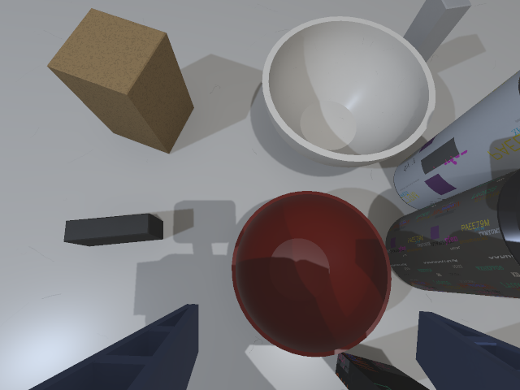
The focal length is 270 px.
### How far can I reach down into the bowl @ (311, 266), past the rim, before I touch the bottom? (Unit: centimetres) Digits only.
5

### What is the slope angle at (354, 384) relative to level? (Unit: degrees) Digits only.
90

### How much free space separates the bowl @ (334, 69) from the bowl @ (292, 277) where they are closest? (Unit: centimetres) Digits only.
2

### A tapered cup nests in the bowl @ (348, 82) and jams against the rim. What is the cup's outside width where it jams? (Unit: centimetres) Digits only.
12

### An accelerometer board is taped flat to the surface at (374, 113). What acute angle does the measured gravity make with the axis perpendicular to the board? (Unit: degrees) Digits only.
49

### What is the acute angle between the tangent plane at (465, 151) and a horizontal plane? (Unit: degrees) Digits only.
90

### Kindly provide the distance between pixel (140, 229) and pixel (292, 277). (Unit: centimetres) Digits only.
13

